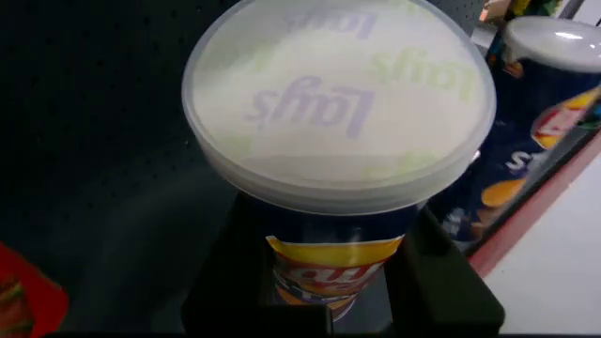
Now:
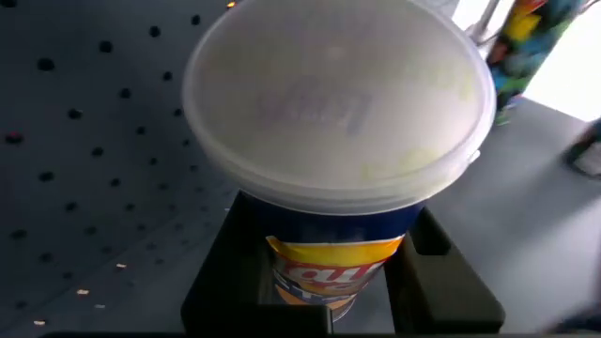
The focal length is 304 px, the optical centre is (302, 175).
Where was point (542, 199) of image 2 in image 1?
hidden
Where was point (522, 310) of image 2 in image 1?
hidden
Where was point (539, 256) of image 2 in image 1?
hidden
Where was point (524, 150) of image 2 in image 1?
hidden
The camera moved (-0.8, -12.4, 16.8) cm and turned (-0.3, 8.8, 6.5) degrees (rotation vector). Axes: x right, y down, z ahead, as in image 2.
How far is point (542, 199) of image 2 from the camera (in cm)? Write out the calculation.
Same point in image 1: hidden, so can't triangulate
Depth ≈ 32.1 cm
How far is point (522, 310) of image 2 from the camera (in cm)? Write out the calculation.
Same point in image 1: hidden, so can't triangulate
Depth ≈ 23.8 cm
